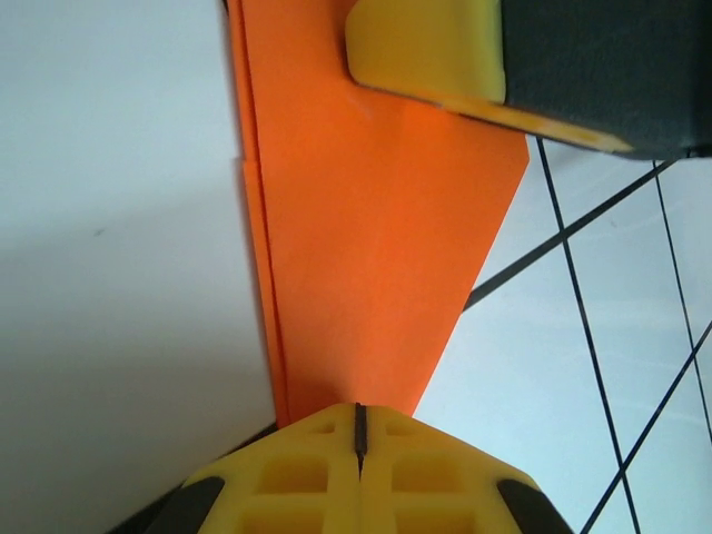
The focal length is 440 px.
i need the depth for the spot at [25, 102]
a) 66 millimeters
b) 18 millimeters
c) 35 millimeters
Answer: a
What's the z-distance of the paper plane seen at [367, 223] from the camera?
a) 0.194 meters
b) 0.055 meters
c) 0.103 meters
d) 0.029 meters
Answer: c
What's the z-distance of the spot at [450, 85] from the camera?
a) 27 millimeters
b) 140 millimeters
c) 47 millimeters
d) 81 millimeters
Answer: d
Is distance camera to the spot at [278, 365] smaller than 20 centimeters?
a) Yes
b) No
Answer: a
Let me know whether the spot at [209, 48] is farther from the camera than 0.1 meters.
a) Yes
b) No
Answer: b
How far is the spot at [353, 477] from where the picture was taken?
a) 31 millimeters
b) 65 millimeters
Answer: b
